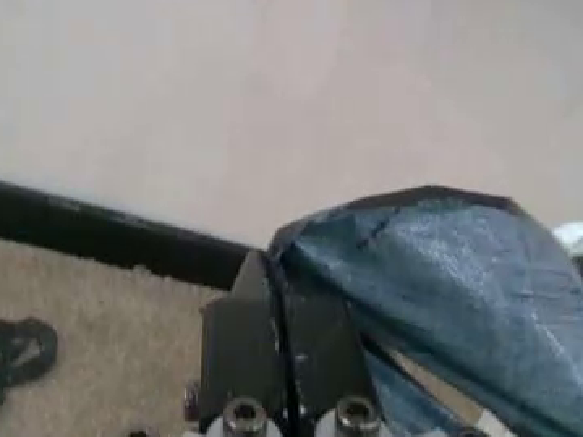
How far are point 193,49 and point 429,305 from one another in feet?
1.303

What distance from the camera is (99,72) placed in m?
0.471

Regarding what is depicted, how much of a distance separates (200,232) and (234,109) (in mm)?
113

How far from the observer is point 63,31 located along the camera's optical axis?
452 millimetres

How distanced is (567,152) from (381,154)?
0.593 feet

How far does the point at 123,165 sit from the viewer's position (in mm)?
515

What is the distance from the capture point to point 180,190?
1.753ft

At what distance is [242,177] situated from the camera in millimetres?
535

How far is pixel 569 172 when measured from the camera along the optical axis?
22.35 inches

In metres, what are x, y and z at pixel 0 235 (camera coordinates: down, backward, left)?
(0.012, -0.524, 0.307)

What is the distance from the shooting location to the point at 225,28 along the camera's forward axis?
1.534 feet

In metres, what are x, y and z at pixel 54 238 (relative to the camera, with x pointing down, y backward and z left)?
(0.015, -0.533, 0.251)

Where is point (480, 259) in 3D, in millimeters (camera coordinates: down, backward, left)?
(7, -114, -38)

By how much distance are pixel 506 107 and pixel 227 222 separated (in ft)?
0.913

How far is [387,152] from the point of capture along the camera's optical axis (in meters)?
0.539

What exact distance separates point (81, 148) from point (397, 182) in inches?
12.44

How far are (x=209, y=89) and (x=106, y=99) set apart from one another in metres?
0.097

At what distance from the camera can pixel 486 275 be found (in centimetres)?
11.3
